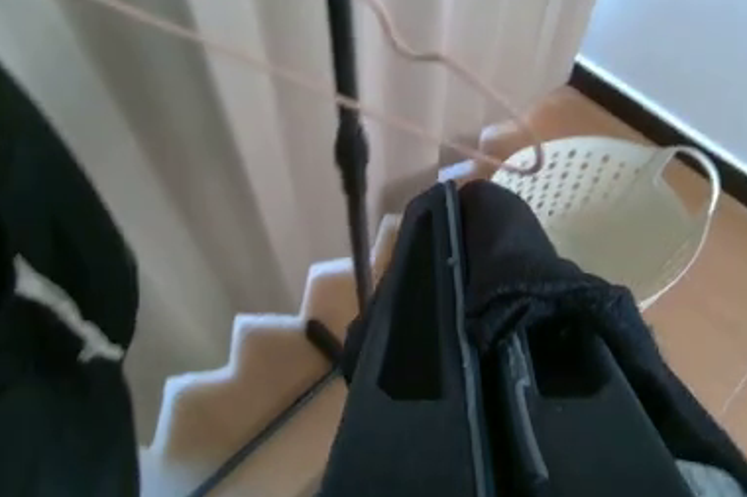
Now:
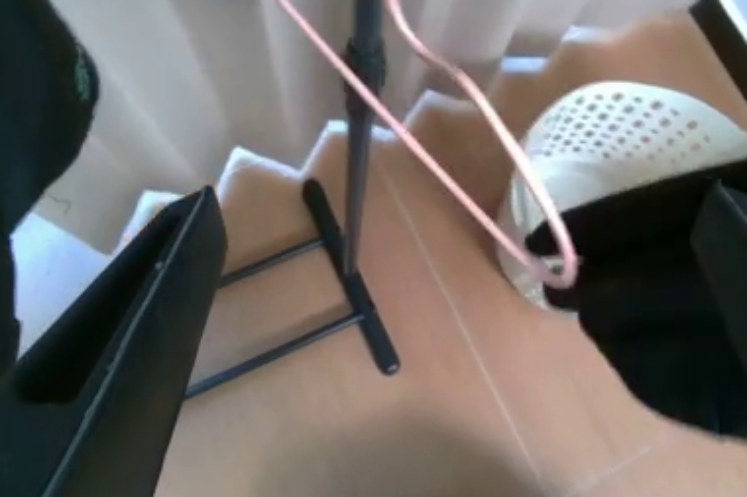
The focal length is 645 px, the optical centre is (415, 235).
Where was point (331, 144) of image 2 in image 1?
[318, 284]
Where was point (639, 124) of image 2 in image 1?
[568, 177]
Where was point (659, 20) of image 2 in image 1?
[549, 100]
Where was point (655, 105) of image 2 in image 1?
[573, 155]
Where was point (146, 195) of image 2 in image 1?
[169, 382]
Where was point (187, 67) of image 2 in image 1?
[189, 245]
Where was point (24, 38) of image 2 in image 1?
[99, 215]
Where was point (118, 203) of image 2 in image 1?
[150, 394]
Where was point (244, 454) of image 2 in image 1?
out of view
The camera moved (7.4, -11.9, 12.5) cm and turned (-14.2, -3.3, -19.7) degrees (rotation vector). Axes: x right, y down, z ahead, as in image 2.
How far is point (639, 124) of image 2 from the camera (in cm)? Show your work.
Match in image 1: (568, 177)
Lens distortion: small
With the camera's turn undone = (568, 177) rotated by (14.2, 3.3, 19.7) degrees = (655, 76)
Disparity in y = 76 − 124 = -48 px
Pixels from centre = 76 − 235 = -159 px
Depth = (focal length × move down − pixels from centre × move ahead) / disparity = (645 × (-11.9) − (-159) × 12.5) / (-48) = (-7675.5 − (-1987.5)) / (-48) = -5688 / (-48) = 118.5 cm
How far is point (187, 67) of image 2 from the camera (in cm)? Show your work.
Match in image 1: (189, 245)
Lens distortion: small
With the camera's turn undone = (189, 245) rotated by (14.2, 3.3, 19.7) degrees = (259, 13)
Disparity in x = 259 − 187 = 72 px
Pixels from centre = 259 − 415 = -156 px
Depth = (focal length × move right − pixels from centre × move ahead) / disparity = (645 × 7.4 − (-156) × 12.5) / 72 = (4773 − (-1950)) / 72 = 6723 / 72 = 93.4 cm
